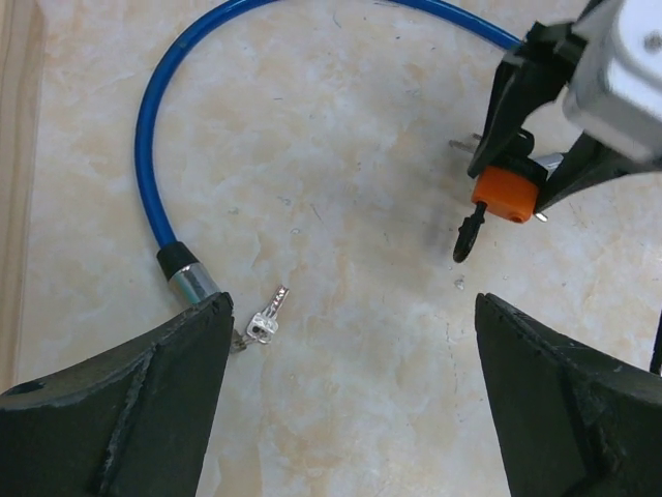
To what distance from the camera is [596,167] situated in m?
0.247

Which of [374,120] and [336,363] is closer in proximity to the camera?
[336,363]

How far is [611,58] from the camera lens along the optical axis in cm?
14.6

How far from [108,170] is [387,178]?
8.13 inches

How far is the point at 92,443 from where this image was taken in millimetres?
72

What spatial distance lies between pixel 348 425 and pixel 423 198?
17.9 centimetres

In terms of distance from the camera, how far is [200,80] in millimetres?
361

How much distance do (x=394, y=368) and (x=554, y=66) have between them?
209 mm

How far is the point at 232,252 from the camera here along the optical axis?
319 millimetres

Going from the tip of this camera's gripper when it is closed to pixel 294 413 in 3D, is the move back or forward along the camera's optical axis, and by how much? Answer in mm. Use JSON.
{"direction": "forward", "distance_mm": 140}

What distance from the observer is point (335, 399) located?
0.296 metres

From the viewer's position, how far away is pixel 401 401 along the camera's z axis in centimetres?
30.1

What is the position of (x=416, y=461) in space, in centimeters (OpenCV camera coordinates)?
(5.6, 14.0, 29.0)

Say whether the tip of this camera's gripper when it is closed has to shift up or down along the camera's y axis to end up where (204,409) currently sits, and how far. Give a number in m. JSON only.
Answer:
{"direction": "down", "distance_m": 0.025}

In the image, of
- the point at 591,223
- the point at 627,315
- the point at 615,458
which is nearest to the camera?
the point at 615,458

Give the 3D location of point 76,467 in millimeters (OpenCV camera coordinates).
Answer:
(-38, 33, 68)

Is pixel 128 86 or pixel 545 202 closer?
pixel 545 202

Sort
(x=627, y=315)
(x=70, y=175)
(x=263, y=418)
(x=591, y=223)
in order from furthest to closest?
1. (x=591, y=223)
2. (x=627, y=315)
3. (x=70, y=175)
4. (x=263, y=418)

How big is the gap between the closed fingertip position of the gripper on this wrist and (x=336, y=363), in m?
0.165

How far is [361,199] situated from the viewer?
34.7 centimetres

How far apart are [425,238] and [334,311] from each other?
0.092 m

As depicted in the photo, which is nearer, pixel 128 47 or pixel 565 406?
pixel 565 406

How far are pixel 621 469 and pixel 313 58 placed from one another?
379 mm

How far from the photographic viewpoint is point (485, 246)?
34.8 centimetres

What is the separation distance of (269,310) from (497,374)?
0.203 meters

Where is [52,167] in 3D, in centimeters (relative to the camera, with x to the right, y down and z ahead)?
(-19.5, -5.7, 32.1)

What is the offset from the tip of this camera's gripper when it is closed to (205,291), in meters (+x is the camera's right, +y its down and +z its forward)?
(-0.086, 0.008, 0.136)
